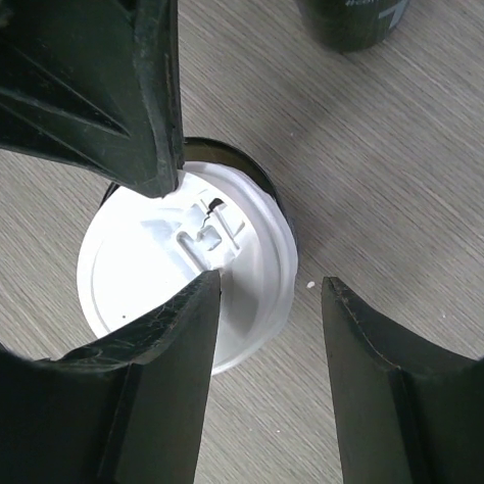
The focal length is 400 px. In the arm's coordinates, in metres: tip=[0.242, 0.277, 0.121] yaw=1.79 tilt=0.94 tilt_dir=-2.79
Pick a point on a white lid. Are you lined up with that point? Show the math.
White lid: pixel (147, 265)
Where the gripper would land if lowered vertically: (268, 286)
Offset right in the image ≈ -0.050 m
Offset up in the image ≈ 0.007 m
Image right, in the arm's axes = (cos(yaw), sin(yaw)) = (cos(1.79), sin(1.79)) = (-0.217, 0.976)
Image up, in the arm's axes = (-sin(yaw), cos(yaw)) = (-0.976, -0.217)
Move = offset right * image right + offset up * image up = -0.050 * (-0.217, 0.976) + 0.007 * (-0.976, -0.217) = (0.004, -0.050) m
Goal = tip + move = (0.242, 0.277) + (0.004, -0.050) = (0.246, 0.227) m
Length of the move = sqrt(0.004^2 + (-0.050)^2) = 0.050 m
Lined up (within 0.02 m)? 0.050 >= 0.02, so no
